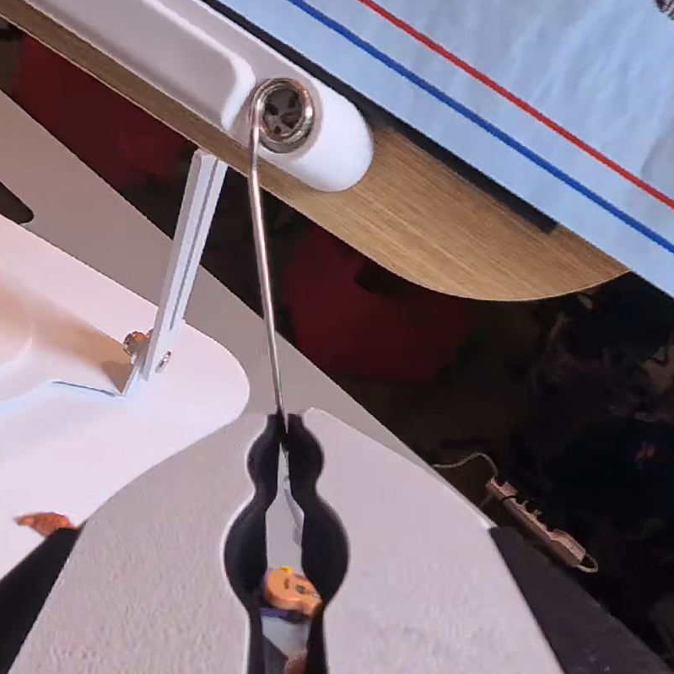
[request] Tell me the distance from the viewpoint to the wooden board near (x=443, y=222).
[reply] Roughly 5.7in.
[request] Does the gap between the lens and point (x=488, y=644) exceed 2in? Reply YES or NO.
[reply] YES.
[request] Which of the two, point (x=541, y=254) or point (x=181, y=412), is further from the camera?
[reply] Point (x=181, y=412).
